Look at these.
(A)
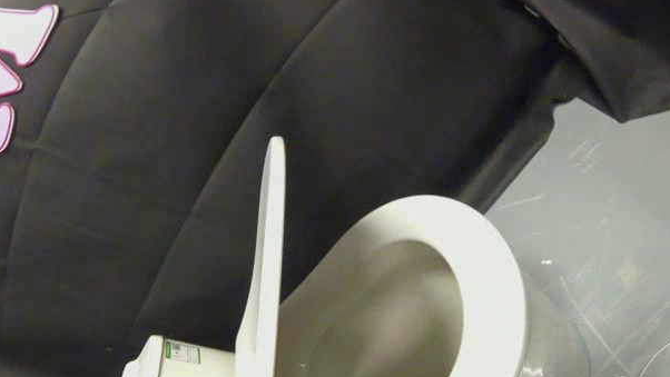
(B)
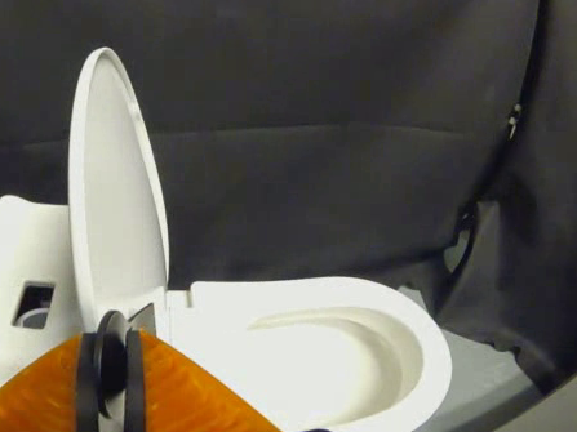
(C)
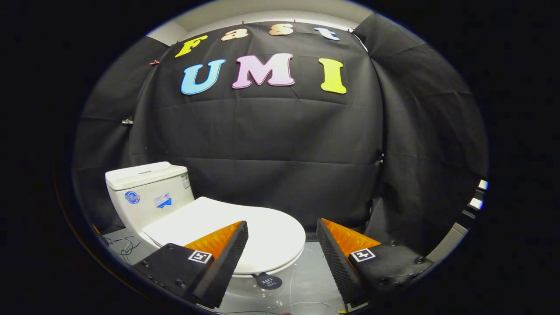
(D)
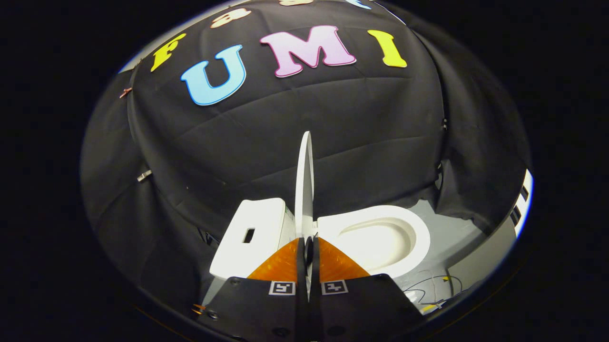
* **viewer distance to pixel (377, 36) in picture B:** 30.0 inches
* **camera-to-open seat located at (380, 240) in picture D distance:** 21.8 inches
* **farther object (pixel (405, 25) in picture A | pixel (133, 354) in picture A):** Pixel (133, 354) in picture A
